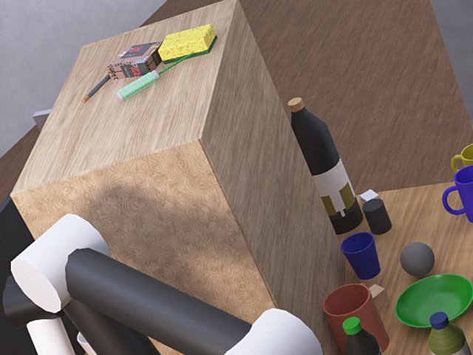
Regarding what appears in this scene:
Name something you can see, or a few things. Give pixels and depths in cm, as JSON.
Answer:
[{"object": "bowl", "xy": [434, 299], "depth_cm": 229.9}, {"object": "mug", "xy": [354, 306], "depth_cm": 227.5}]

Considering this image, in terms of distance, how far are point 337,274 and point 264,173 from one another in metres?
0.41

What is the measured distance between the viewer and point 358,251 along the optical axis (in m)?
2.46

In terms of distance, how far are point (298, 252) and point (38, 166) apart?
19.93 inches

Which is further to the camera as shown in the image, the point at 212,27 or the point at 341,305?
the point at 341,305

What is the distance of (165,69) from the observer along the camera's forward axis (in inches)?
81.05

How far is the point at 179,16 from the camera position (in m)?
2.28

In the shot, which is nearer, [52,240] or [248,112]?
[52,240]

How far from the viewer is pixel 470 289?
225.3cm

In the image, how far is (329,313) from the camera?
219.8 centimetres

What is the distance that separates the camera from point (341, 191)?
8.436 ft

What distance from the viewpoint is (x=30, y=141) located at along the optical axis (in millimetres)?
6110

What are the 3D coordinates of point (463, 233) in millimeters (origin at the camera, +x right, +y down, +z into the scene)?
(454, 111, 2449)

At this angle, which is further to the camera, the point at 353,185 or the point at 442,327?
the point at 353,185

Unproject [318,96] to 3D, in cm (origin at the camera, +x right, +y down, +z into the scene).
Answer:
(35.4, -35.1, 531.8)

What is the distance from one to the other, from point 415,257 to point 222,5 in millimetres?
603

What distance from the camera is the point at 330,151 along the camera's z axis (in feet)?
8.31

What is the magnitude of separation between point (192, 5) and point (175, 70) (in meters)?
4.87
